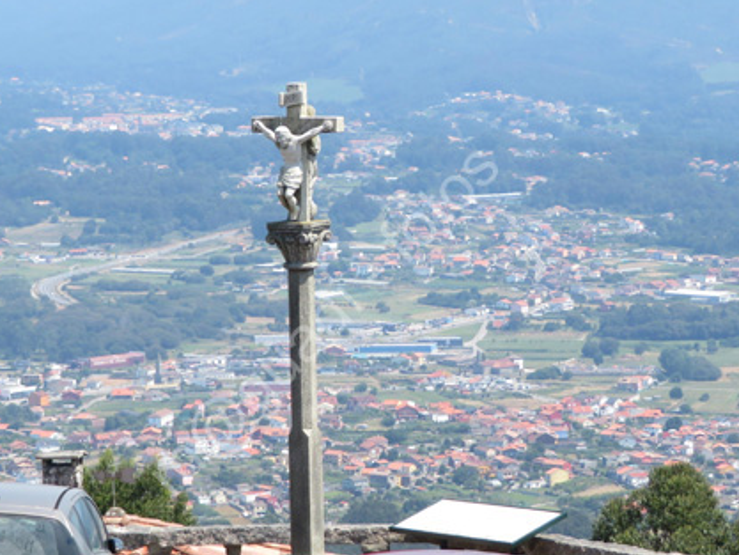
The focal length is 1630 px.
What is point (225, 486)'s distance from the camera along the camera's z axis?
3106 inches

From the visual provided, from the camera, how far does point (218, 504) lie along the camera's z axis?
73077mm

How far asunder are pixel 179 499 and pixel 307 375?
21536mm

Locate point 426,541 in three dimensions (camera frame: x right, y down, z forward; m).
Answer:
(0.48, 2.23, 13.69)

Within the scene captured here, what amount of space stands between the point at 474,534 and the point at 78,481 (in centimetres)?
922

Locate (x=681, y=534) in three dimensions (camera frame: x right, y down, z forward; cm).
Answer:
(621, 512, 3242)

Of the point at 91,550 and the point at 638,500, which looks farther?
the point at 638,500

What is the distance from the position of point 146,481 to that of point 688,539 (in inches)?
437

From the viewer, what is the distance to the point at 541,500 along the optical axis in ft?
254

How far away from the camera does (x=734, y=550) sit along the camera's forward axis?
3259 cm

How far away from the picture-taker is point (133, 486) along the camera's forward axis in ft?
107

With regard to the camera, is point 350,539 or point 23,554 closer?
point 23,554

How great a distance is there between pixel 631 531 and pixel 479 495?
4346 cm

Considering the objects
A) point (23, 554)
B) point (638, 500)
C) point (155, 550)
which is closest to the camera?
point (23, 554)

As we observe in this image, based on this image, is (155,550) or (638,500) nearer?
(155,550)

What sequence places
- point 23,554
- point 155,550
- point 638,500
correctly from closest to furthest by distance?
point 23,554 < point 155,550 < point 638,500

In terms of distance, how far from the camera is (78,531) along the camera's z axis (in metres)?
11.4

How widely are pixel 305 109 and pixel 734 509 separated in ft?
208

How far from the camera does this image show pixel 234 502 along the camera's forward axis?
7316 cm

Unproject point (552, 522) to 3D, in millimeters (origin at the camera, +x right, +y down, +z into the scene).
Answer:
(1470, 1970, 13081)

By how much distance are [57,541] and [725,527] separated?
25538 mm

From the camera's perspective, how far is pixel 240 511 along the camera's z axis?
2743 inches

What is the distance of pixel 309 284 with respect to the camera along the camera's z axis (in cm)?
1335
